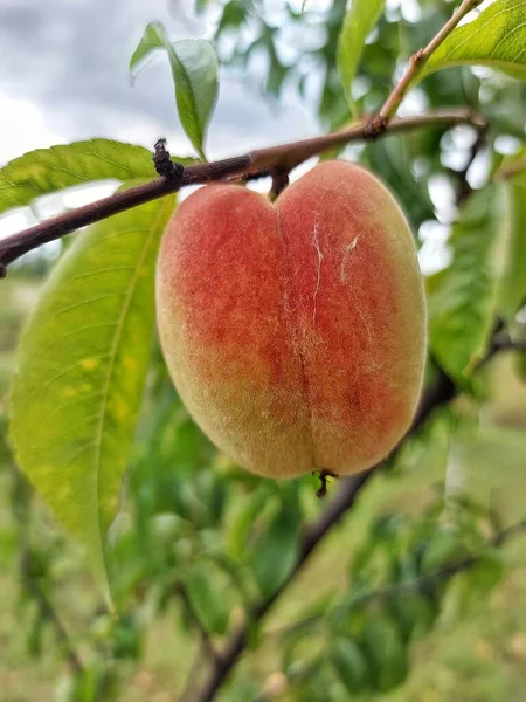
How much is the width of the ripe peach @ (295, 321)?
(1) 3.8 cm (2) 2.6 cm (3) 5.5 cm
3
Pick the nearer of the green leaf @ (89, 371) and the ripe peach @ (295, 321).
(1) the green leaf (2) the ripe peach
2
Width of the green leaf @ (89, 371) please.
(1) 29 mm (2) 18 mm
1
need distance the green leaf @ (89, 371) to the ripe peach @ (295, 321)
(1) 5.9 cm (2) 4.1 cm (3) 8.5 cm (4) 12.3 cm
1
